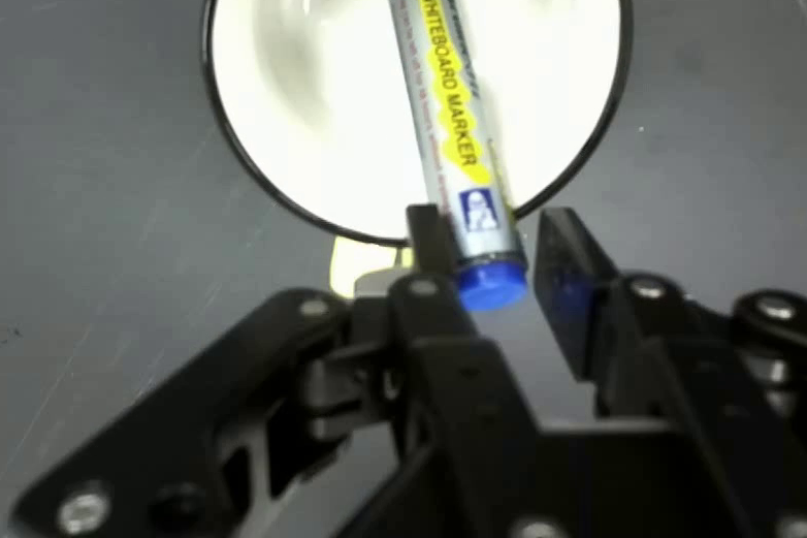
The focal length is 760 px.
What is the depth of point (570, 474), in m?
0.080
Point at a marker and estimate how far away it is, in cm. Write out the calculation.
Pixel: (446, 77)
Edge pixels: (409, 100), (476, 82)
Apparent size = sqrt((476 - 409)**2 + (100 - 82)**2) = 69 px
Actual size ~ 1.6 cm
Distance from the camera = focal length * actual size / apparent size = 760 * 1.6 / 69 = 17.6 cm
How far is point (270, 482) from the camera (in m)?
0.108
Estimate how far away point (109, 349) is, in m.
0.299
